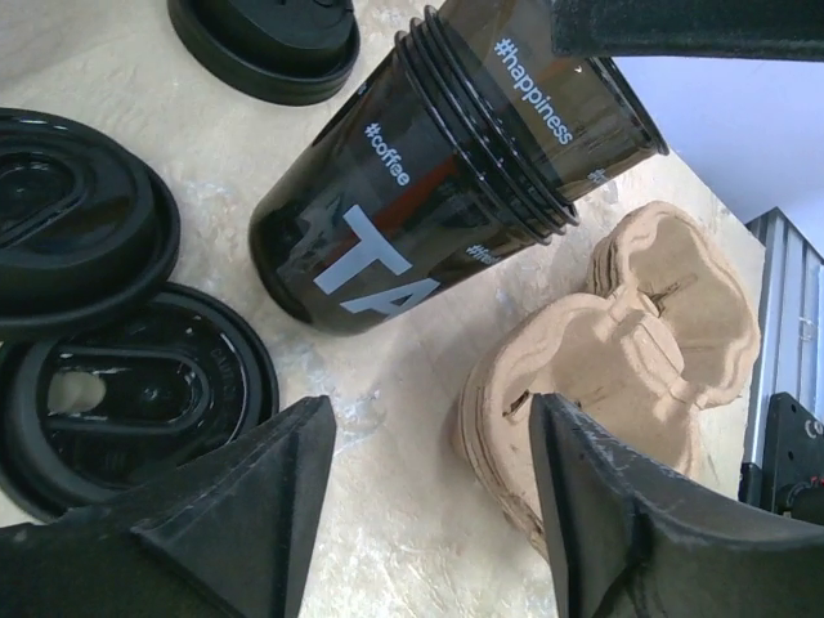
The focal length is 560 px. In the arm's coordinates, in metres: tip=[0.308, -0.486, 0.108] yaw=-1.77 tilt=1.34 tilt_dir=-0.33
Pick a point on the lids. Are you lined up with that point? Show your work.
Lids: at (121, 401)
Spot straight below the gripper: (323, 468)
Gap right in the picture ≈ -0.074 m
Gap up in the picture ≈ 0.009 m
Picture right, in the arm's axes = (cos(yaw), sin(yaw)) = (cos(-1.77), sin(-1.77)) = (-0.198, -0.980)
Picture up, in the arm's axes = (-sin(yaw), cos(yaw)) = (0.980, -0.198)
Move = gap right × picture right + gap up × picture up = -0.074 × (-0.198, -0.980) + 0.009 × (0.980, -0.198) = (0.023, 0.071) m
New position = tip + move = (0.308, -0.486) + (0.023, 0.071) = (0.331, -0.415) m
Length of the move = √(0.023² + 0.071²) = 0.075 m
Lined up (within 0.02 m)? 0.075 ≥ 0.02, so no
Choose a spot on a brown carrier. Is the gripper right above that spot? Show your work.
Brown carrier: at (610, 374)
Spot straight below the gripper: (323, 468)
Gap right in the picture ≈ 0.116 m
Gap up in the picture ≈ 0.047 m
Picture right, in the arm's axes = (cos(yaw), sin(yaw)) = (cos(-1.77), sin(-1.77)) = (-0.198, -0.980)
Picture up, in the arm's axes = (-sin(yaw), cos(yaw)) = (0.980, -0.198)
Move = gap right × picture right + gap up × picture up = 0.116 × (-0.198, -0.980) + 0.047 × (0.980, -0.198) = (0.023, -0.123) m
New position = tip + move = (0.308, -0.486) + (0.023, -0.123) = (0.331, -0.609) m
Length of the move = √(0.023² + (-0.123)²) = 0.125 m
Lined up (within 0.02 m)? 0.125 ≥ 0.02, so no
